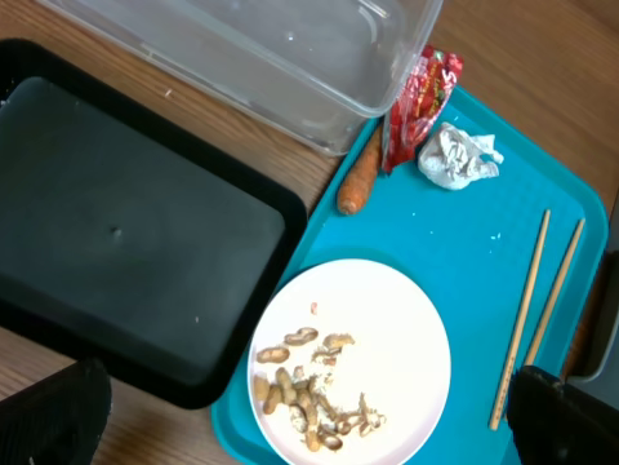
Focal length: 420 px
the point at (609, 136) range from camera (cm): 51.3
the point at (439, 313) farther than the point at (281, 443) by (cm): 6.9
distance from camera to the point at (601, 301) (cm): 47.0
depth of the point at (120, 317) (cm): 33.3
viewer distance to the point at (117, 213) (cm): 34.4
